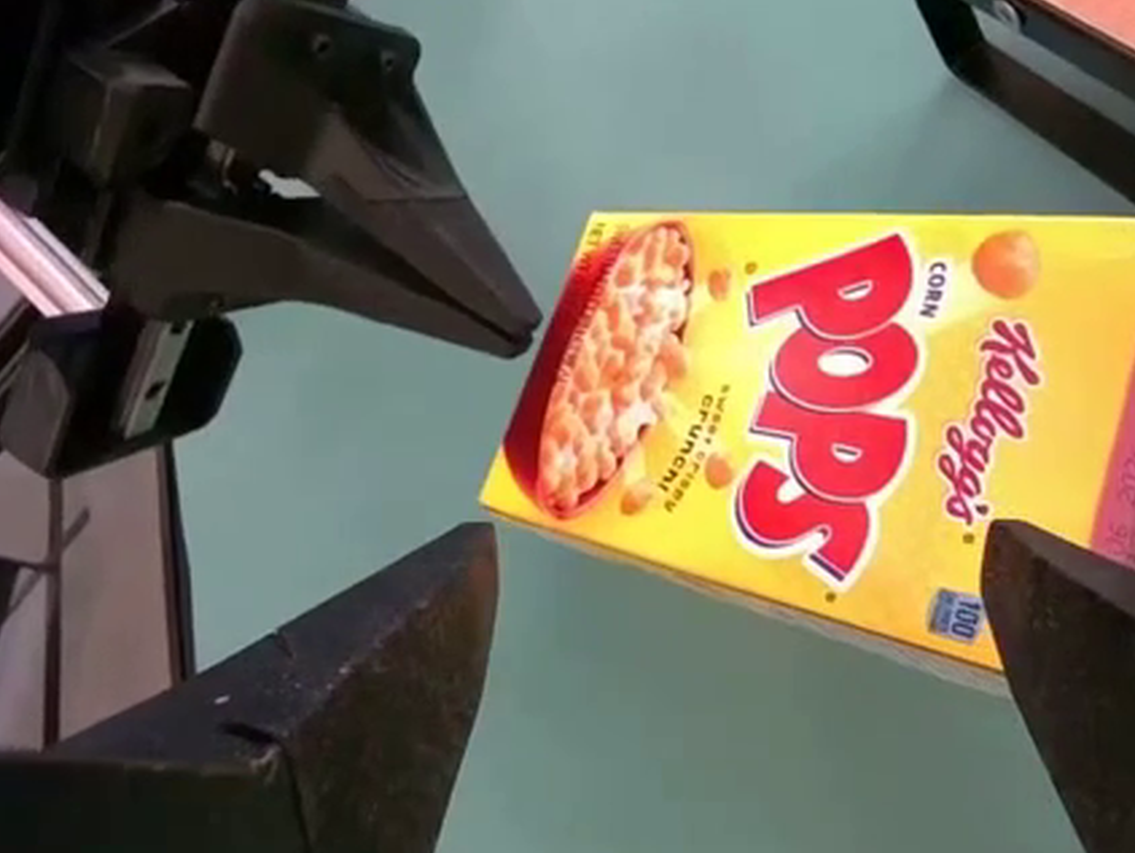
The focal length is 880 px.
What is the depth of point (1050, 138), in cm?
19.0
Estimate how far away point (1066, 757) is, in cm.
8.9
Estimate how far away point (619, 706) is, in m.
0.196
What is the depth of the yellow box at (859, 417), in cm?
15.2
